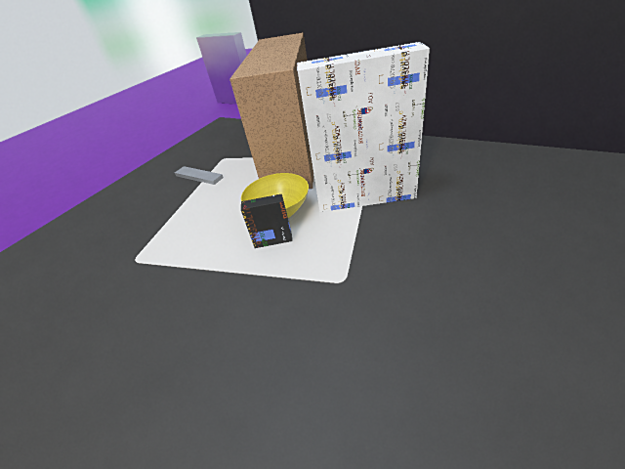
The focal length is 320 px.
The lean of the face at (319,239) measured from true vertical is 90 deg.
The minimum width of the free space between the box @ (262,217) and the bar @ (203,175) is 0.182 m.
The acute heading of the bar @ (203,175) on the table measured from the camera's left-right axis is 30 deg.
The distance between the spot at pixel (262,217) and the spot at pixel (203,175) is 0.243 m.
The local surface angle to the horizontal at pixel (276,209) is 90 deg.
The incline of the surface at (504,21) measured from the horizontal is 90 deg.
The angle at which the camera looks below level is 41 deg.
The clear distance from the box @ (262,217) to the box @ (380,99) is 0.055 m.
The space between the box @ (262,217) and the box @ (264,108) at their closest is 0.102 m.
